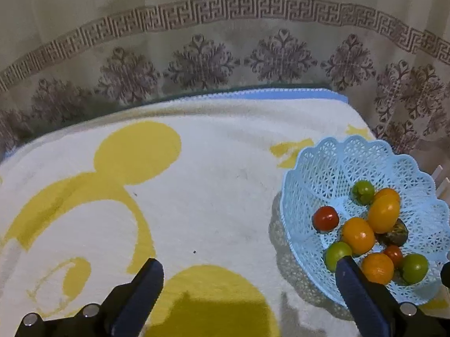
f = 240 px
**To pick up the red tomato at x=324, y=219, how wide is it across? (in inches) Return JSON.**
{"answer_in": 1.2}

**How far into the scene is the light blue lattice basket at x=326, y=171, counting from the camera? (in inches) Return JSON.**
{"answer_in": 11.3}

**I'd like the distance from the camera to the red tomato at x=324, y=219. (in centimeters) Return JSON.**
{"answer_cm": 25.2}

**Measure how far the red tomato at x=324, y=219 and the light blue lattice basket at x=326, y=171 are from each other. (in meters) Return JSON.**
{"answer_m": 0.066}

